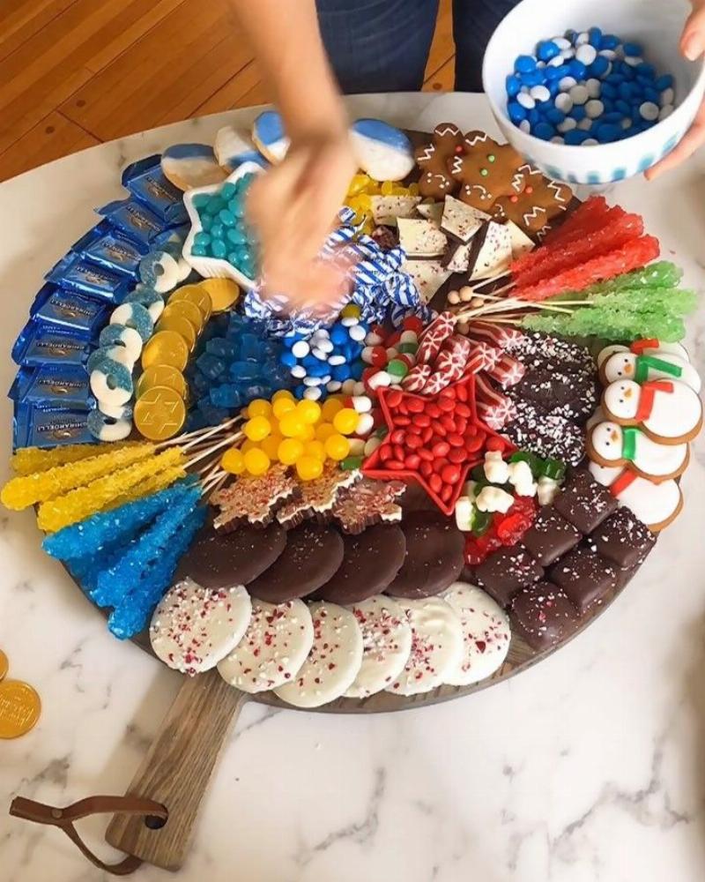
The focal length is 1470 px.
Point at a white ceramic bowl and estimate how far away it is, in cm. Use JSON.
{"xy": [196, 227], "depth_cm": 111.3}
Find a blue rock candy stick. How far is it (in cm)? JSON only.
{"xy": [111, 524], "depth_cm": 103.4}
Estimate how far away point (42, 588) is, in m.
1.071
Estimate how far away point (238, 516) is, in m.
1.035
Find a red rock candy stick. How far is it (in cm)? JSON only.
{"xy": [595, 271], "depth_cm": 109.2}
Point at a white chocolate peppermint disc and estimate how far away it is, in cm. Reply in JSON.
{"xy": [327, 658], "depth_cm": 99.2}
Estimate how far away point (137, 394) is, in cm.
108.8
